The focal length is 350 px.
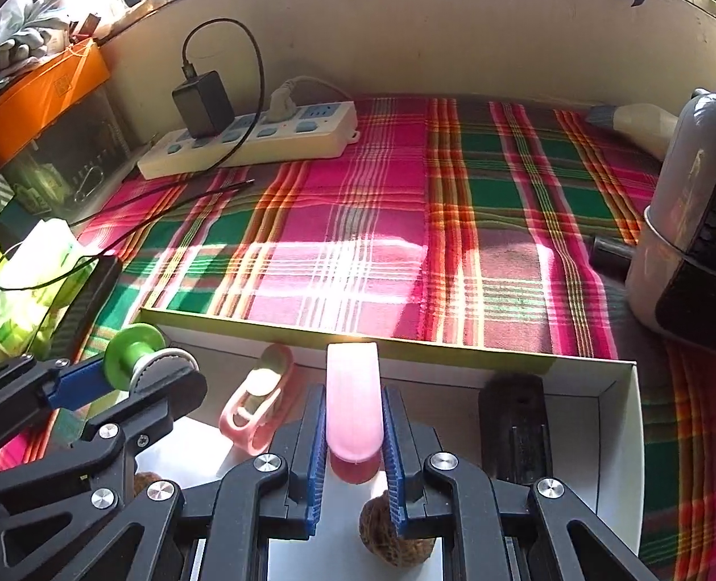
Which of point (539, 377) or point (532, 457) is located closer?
point (532, 457)

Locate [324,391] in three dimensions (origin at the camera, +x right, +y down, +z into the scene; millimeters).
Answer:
(-11, 33, 112)

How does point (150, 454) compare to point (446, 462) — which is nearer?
point (446, 462)

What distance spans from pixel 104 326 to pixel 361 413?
8.63 inches

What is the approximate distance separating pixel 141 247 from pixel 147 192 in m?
0.113

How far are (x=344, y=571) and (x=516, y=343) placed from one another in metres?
0.130

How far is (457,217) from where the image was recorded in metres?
0.216

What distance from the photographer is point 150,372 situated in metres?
0.109

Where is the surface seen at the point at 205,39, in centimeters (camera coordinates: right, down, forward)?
(-18.5, -31.5, 32.0)

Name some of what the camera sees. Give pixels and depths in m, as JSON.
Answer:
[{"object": "pink strip", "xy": [353, 398], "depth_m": 0.104}, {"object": "shallow white box", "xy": [617, 438], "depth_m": 0.103}, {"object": "black lighter", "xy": [515, 426], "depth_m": 0.113}]

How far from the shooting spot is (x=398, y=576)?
0.102m

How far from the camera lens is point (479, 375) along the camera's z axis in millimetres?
134

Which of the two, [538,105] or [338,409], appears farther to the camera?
[538,105]

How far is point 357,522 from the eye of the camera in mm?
119

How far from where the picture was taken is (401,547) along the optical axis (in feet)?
0.297

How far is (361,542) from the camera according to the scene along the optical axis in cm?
11.3

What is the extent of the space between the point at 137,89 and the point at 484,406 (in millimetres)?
561

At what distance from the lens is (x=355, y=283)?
0.643ft
